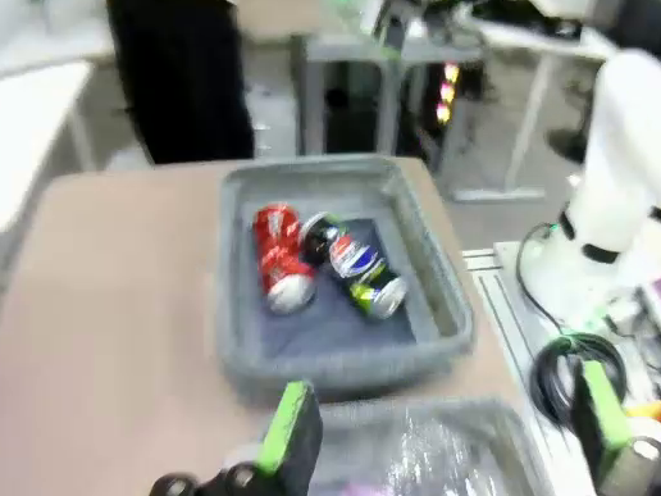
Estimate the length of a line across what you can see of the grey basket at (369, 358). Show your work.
Physical span: about 22.6 cm
Opposite edges: (218, 280), (454, 271)
Span in pixels = sqrt((454 - 218)^2 + (280 - 271)^2) = 236 px
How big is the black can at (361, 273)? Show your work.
Physical span: about 13.9 cm
Opposite edges: (305, 223), (399, 307)
Span in pixels = sqrt((399 - 305)^2 + (307 - 223)^2) = 126 px
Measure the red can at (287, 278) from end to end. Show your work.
Physical span: about 6.9 cm
Opposite edges: (283, 248), (293, 311)
Span in pixels = sqrt((293 - 283)^2 + (311 - 248)^2) = 64 px
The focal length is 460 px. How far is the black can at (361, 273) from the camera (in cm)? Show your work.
Distance from the camera = focal length * physical span / span in pixels = 460 * 13.9 / 126 = 50.7 cm
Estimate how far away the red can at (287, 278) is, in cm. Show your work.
Distance from the camera = focal length * physical span / span in pixels = 460 * 6.9 / 64 = 49.6 cm
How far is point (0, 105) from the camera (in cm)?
76.8
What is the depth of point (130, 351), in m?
0.441
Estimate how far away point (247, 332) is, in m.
0.459
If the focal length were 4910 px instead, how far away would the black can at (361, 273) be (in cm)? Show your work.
Distance from the camera = focal length * physical span / span in pixels = 4910 * 13.9 / 126 = 541.7 cm
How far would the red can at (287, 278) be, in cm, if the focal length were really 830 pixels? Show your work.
Distance from the camera = focal length * physical span / span in pixels = 830 * 6.9 / 64 = 89.5 cm
